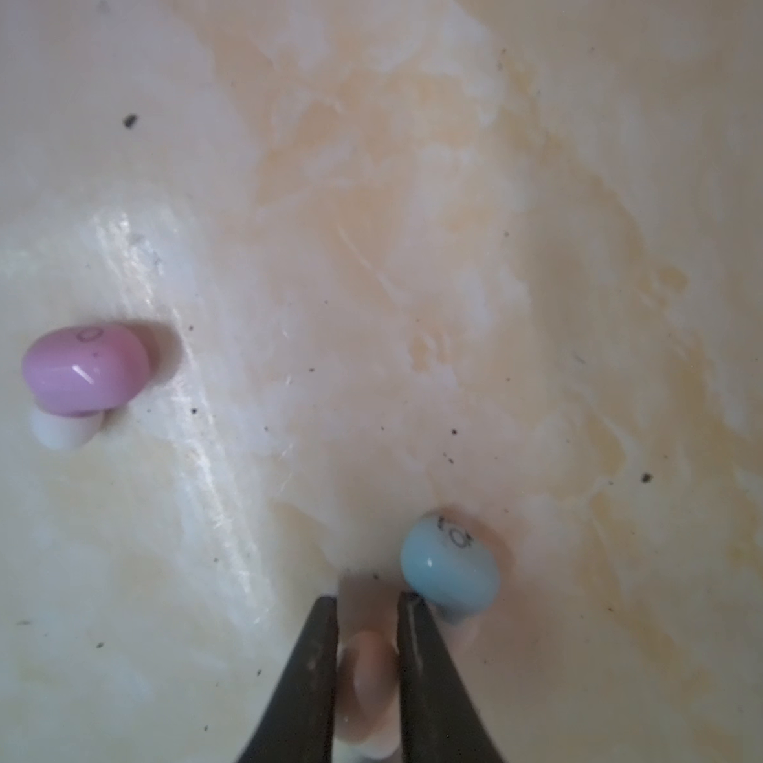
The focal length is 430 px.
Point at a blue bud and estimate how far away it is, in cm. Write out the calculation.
Pixel: (451, 560)
Endpoints: (422, 596), (477, 539)
Span in the image = √((477 − 422)² + (596 − 539)²) = 79 px
Physical span ≈ 1.6 cm
Distance from the camera = focal length × physical span ÷ span in the image = 430 × 1.6 ÷ 79 = 8.7 cm
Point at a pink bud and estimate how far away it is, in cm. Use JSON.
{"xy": [367, 673], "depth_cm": 9.0}
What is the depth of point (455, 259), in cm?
9.0
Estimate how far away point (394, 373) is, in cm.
9.4
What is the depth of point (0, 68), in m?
0.08
